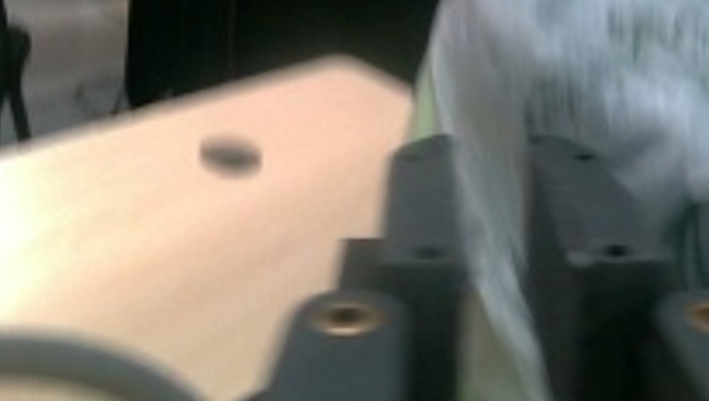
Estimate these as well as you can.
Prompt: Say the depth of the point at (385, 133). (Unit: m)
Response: The point at (385, 133) sits about 0.701 m away.

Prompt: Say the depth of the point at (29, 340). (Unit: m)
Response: The point at (29, 340) sits about 0.379 m away.

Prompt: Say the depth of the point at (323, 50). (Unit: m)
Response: The point at (323, 50) sits about 1.742 m away.

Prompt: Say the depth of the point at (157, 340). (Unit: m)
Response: The point at (157, 340) sits about 0.426 m away.

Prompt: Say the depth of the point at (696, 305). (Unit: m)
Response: The point at (696, 305) sits about 0.071 m away.

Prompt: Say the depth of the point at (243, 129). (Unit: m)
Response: The point at (243, 129) sits about 0.645 m away.

